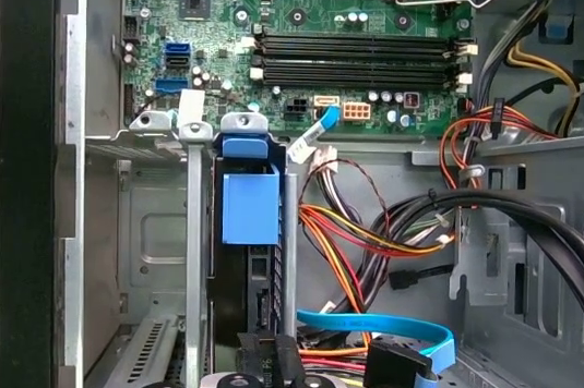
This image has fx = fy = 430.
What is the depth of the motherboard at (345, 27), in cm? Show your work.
Real span ≈ 24.1 cm
Opposite edges: (123, 27), (469, 27)
Apparent span = 469 - 123 = 346 px
Depth = focal length · real span / apparent span = 430 · 24.1 / 346 = 30.0 cm
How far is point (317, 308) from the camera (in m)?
0.315
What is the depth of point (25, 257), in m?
0.140
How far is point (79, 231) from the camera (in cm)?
14.8
